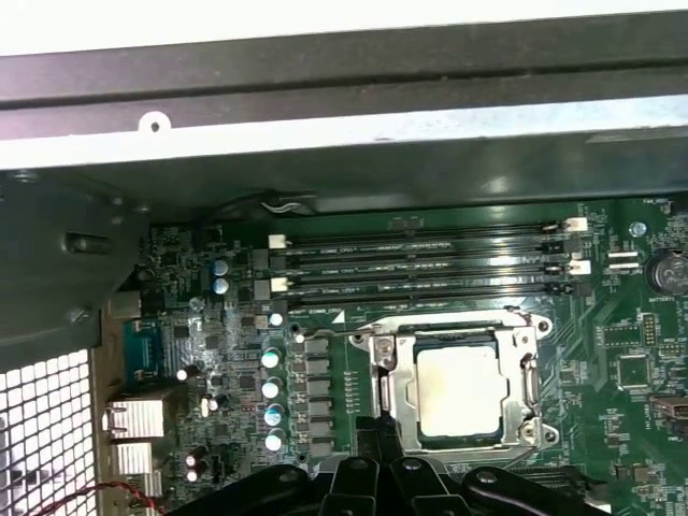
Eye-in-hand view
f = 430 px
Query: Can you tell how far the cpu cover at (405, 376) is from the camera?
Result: Approximately 209 mm
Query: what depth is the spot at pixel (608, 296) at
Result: Approximately 216 mm
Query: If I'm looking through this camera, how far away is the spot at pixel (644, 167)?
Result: Approximately 159 mm
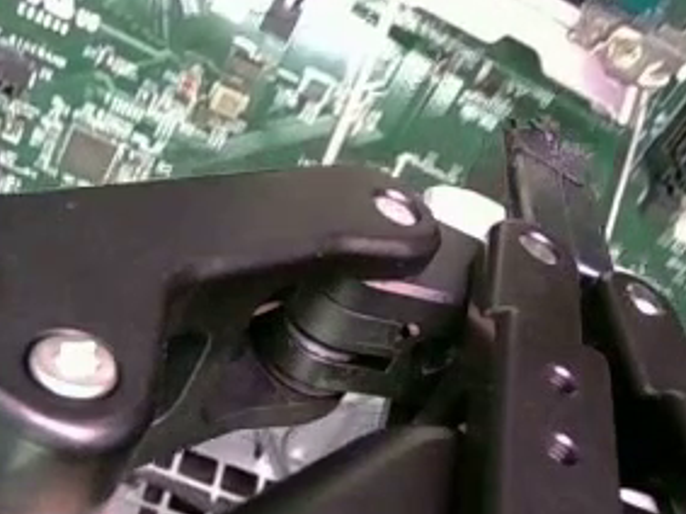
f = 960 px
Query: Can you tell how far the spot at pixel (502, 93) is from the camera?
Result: Approximately 220 mm
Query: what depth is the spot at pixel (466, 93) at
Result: Approximately 220 mm
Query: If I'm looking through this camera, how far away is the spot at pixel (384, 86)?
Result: Approximately 221 mm
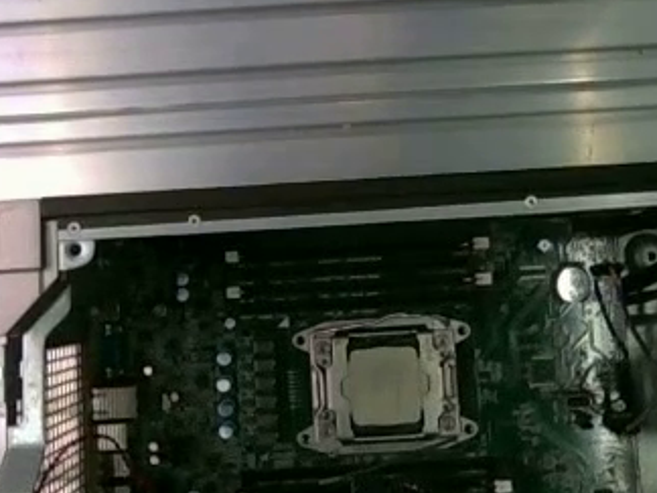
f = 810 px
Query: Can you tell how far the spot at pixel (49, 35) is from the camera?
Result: Approximately 513 mm
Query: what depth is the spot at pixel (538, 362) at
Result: Approximately 472 mm
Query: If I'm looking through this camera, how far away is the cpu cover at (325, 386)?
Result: Approximately 467 mm
